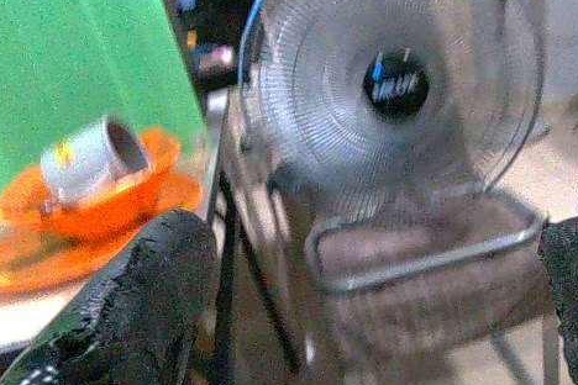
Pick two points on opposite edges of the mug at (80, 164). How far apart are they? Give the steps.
Physical size ~ 10.0 cm
Endpoints: (45, 182), (135, 137)
Apparent size = sqrt((135 - 45)**2 + (182 - 137)**2) = 101 px
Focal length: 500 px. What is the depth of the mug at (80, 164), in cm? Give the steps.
Depth = focal length * physical size / apparent size = 500 * 10.0 / 101 = 49.5 cm
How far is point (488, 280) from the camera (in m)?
0.753
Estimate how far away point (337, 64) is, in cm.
70.7
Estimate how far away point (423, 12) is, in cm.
69.7
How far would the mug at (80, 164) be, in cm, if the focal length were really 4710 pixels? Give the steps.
Depth = focal length * physical size / apparent size = 4710 * 10.0 / 101 = 466.3 cm
